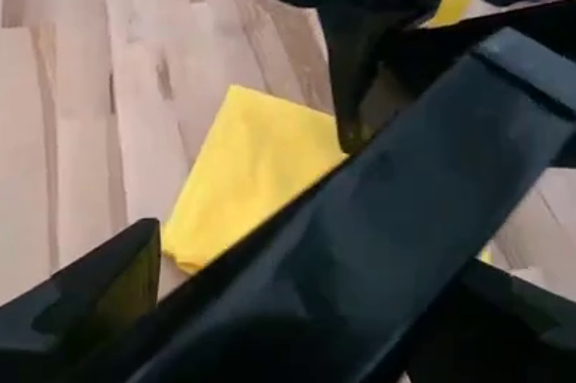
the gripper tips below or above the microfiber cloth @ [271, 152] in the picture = below
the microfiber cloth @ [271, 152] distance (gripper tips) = 8.8 in
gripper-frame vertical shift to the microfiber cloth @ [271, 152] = 2.2 in down
